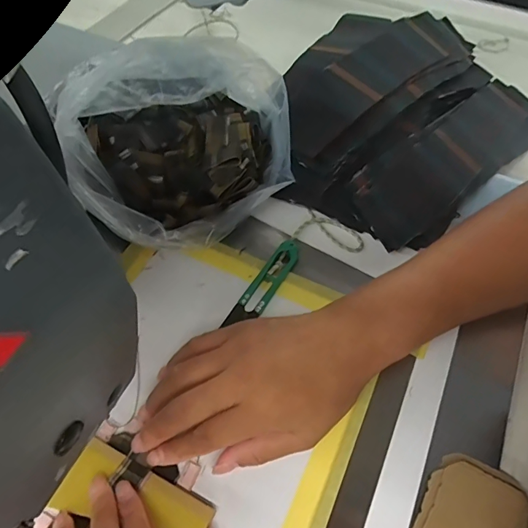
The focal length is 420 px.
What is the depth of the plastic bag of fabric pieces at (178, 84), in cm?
33.5
